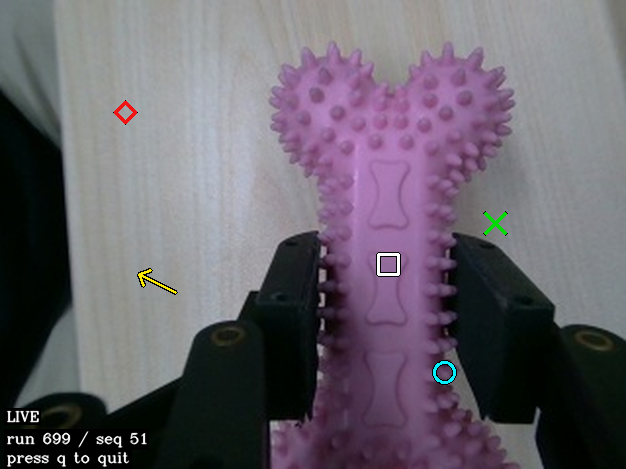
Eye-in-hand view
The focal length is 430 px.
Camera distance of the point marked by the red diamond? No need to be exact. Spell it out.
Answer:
sixteen centimetres
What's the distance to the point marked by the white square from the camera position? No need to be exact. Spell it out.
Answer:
eight centimetres
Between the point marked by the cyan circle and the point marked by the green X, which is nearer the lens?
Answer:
the point marked by the cyan circle
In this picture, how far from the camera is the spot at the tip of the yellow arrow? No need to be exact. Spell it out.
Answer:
fifteen centimetres
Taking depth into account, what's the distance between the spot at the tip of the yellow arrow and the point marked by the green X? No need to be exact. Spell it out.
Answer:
twelve centimetres
